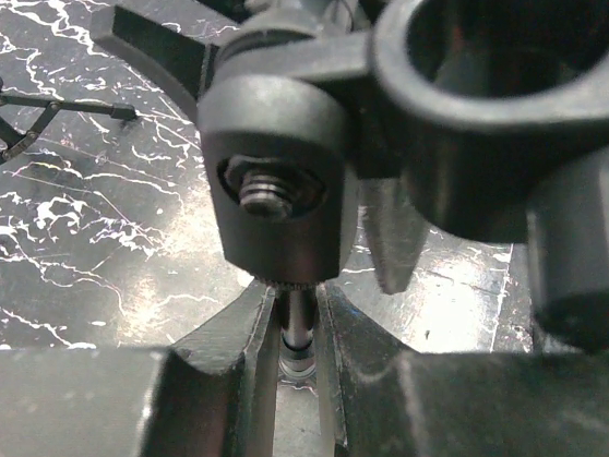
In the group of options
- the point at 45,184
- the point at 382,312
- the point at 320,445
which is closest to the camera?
the point at 320,445

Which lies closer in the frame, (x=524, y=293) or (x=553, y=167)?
(x=553, y=167)

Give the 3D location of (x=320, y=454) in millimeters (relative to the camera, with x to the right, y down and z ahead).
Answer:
(11, 157, 297)

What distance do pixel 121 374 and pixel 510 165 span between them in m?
0.05

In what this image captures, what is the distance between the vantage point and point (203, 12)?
0.45 metres

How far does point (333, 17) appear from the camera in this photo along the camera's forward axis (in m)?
0.08

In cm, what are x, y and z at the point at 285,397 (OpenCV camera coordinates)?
(-1.4, 12.3, 31.1)

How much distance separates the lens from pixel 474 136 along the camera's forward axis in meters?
0.05

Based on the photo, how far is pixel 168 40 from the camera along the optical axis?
14.6 cm

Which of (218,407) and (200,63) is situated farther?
(200,63)

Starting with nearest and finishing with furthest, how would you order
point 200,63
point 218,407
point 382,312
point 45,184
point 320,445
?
1. point 218,407
2. point 200,63
3. point 320,445
4. point 382,312
5. point 45,184

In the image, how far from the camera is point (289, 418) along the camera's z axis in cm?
30.6

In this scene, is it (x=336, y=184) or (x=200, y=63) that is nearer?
(x=336, y=184)

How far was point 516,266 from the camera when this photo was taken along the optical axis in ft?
1.14

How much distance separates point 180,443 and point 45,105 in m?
0.39

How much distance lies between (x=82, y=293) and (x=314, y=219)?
1.091ft

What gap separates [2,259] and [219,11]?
336mm

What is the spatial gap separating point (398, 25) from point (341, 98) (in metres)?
0.01

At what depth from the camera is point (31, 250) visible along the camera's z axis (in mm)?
357

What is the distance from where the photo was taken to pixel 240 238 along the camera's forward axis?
75mm

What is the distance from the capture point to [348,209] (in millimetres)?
72

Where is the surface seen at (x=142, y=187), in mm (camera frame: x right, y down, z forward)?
(-144, -37, 377)

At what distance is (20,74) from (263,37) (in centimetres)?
47.7
